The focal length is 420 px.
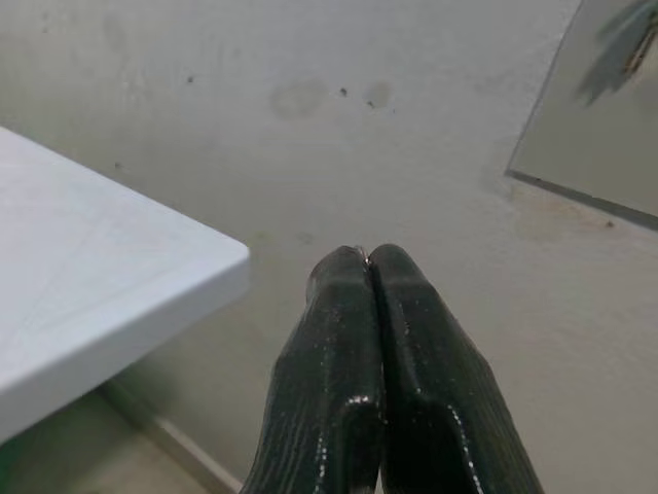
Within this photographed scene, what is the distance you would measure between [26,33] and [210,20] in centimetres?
52.3

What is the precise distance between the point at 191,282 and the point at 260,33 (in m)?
0.289

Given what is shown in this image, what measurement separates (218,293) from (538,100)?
305 millimetres

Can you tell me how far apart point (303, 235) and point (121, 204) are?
0.203 meters

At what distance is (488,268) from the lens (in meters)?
0.393

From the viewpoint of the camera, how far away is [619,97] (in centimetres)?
30.0

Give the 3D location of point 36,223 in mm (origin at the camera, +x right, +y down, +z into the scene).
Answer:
(-273, -15, 393)

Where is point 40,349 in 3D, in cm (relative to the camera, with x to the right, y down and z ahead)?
(-17.6, 6.7, 25.7)

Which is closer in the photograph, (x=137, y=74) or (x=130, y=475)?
(x=137, y=74)

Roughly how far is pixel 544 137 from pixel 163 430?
913 mm

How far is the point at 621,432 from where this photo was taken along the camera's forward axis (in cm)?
37.3

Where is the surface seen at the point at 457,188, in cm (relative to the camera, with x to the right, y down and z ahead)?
(12.0, -4.7, 38.8)

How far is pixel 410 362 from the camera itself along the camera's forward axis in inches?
2.40

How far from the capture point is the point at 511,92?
338mm

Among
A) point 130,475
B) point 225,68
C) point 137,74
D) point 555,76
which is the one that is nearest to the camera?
point 555,76

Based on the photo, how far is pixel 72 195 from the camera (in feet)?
1.484

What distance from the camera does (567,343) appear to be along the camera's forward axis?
375mm

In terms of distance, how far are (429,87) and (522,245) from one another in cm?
16.3

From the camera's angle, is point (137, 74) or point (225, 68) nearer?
point (225, 68)

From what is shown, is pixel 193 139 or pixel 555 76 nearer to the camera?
pixel 555 76

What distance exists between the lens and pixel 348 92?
421 millimetres

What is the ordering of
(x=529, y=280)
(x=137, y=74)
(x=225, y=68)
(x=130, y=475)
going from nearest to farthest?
(x=529, y=280), (x=225, y=68), (x=137, y=74), (x=130, y=475)

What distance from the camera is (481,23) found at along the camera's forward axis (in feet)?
1.101
